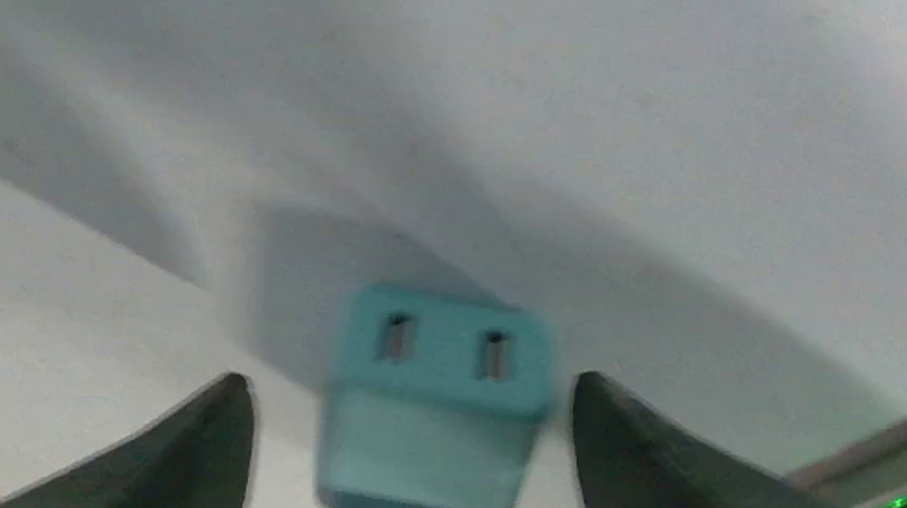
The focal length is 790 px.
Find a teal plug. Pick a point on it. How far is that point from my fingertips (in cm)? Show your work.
Where the fingertips would meet: at (410, 390), depth ≈ 14.9 cm
Teal plug: at (432, 404), depth ≈ 13.6 cm
Ahead = object depth - fingertip depth = 13.6 - 14.9 = -1.3 cm
Right of the fingertips ≈ 0.4 cm
Down from the fingertips ≈ 0.1 cm
Distance = √(ahead² + right² + down²) = √((-1.3)² + 0.4² + 0.1²) = 1.4 cm
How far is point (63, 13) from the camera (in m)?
0.12
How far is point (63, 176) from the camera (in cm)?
14.3
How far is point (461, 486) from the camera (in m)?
0.15
